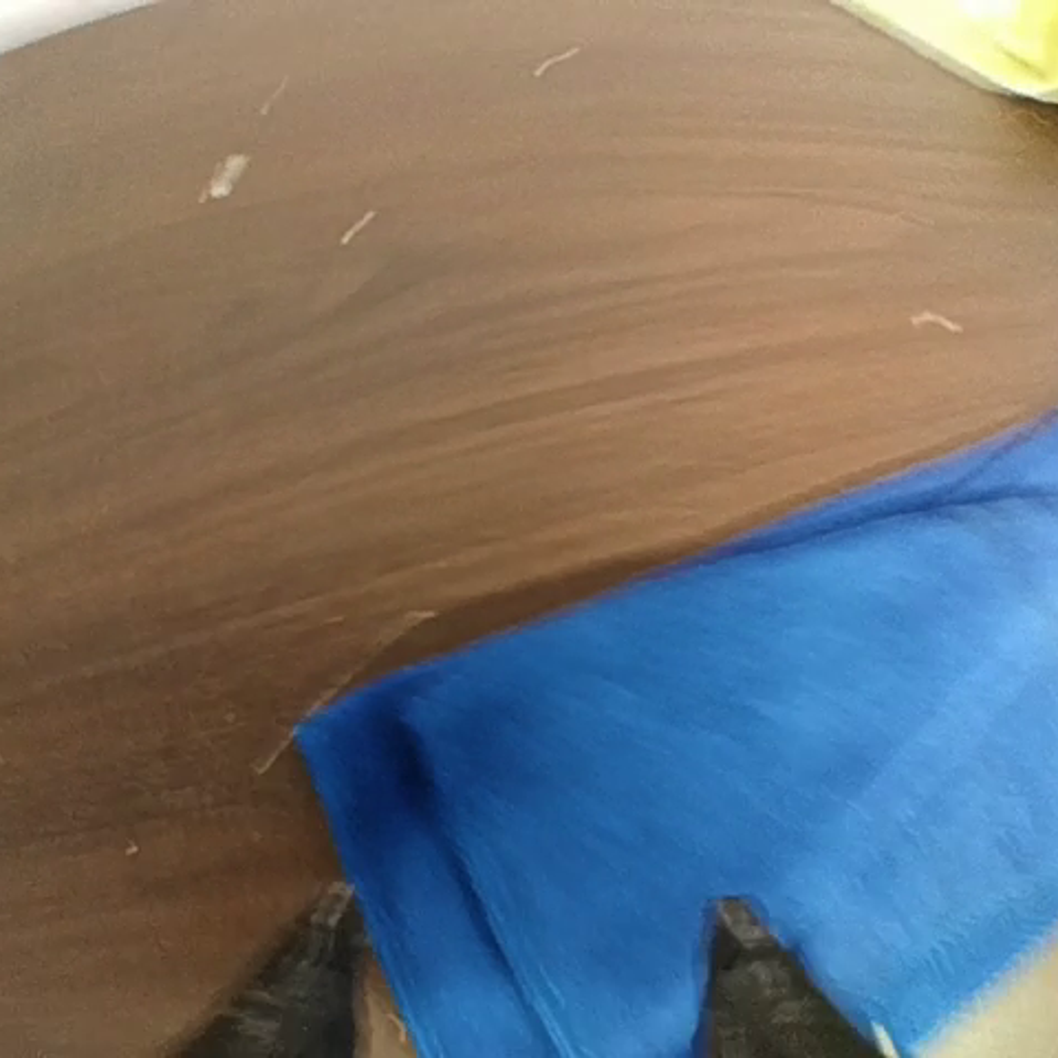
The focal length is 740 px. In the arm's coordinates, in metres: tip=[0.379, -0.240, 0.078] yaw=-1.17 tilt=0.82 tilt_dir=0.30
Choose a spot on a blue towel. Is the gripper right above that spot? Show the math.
Blue towel: at (893, 721)
Where the gripper would land: (504, 904)
Gap right in the image ≈ 0.092 m
Gap up in the image ≈ 0.037 m
Image right, in the arm's axes = (cos(yaw), sin(yaw)) = (cos(-1.17), sin(-1.17)) = (0.390, -0.921)
Image up, in the arm's axes = (-sin(yaw), cos(yaw)) = (0.921, 0.390)
Move = gap right * image right + gap up * image up = 0.092 * (0.390, -0.921) + 0.037 * (0.921, 0.390) = (0.070, -0.070) m
Target = tip + move = (0.379, -0.240) + (0.070, -0.070) = (0.449, -0.310) m
Length of the move = sqrt(0.070^2 + (-0.070)^2) = 0.099 m
Lined up (within 0.02 m)? 0.099 >= 0.02, so no
